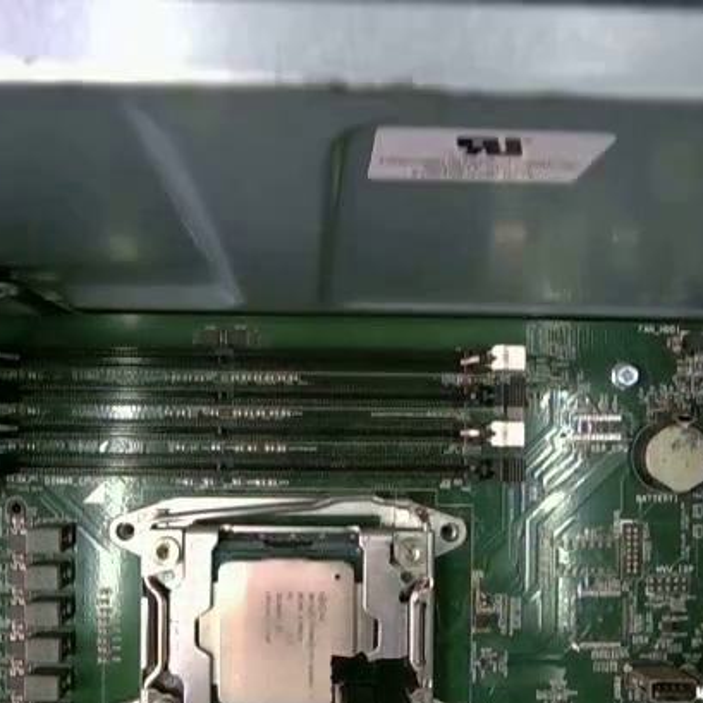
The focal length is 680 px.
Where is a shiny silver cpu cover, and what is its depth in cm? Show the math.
Pixel: (181, 604)
Endpoints: (141, 623), (432, 623)
Apparent size = 432 - 141 = 291 px
Real size ~ 8.2 cm
Distance = focal length * real size / apparent size = 680 * 8.2 / 291 = 19.2 cm
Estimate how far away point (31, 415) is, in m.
0.19
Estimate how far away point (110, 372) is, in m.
0.20
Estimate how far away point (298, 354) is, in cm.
19.8
